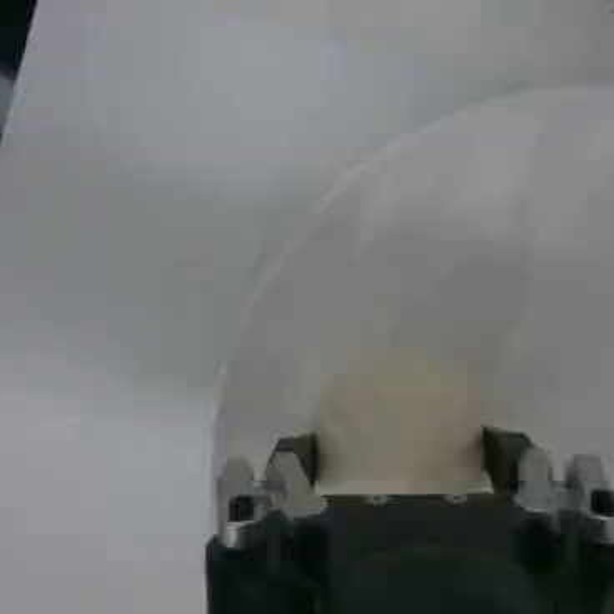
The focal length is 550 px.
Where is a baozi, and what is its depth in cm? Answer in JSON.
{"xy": [404, 412], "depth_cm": 19.8}
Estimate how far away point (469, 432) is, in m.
0.20
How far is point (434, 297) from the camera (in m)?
0.24
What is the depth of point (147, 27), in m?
0.26
